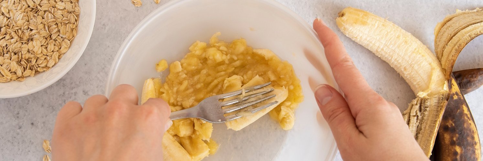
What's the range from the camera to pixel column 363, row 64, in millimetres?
about 354 millimetres
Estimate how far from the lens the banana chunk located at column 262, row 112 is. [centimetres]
about 30.7 centimetres
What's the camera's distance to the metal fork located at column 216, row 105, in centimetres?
about 29.2 centimetres
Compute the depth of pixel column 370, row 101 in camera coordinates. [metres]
about 0.234 metres
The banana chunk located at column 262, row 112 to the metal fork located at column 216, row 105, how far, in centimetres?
about 4.3 centimetres
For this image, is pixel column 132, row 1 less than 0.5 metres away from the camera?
yes
